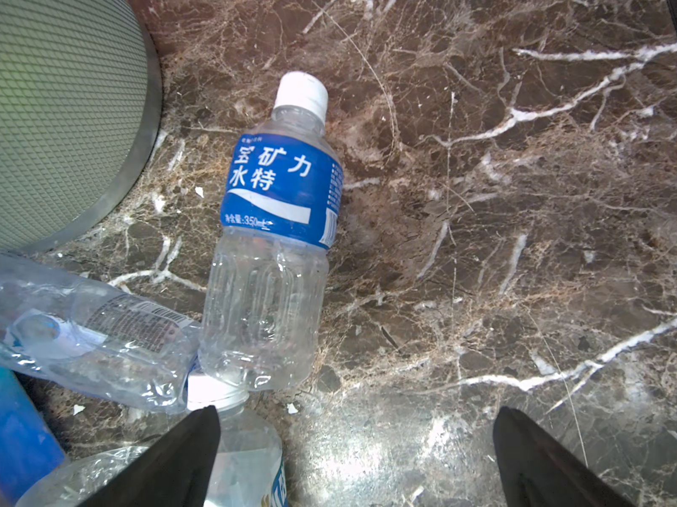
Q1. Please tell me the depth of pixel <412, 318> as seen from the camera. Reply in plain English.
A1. The distance from the camera to pixel <412, 318> is 19.0 cm.

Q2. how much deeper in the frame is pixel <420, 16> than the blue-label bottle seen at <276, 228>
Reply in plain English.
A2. The front-to-back separation from the blue-label bottle seen at <276, 228> back to pixel <420, 16> is 7.1 cm.

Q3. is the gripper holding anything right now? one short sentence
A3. No, there's nothing held between the gripper's fingers.

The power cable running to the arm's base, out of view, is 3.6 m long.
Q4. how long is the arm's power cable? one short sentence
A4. The arm's power cable is 3.6 m long.

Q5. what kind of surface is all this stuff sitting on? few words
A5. Brown marble-look surface with white veins

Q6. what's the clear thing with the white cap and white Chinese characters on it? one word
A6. Bottle

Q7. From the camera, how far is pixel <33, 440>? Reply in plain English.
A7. The scene depth at pixel <33, 440> is 19.2 cm.

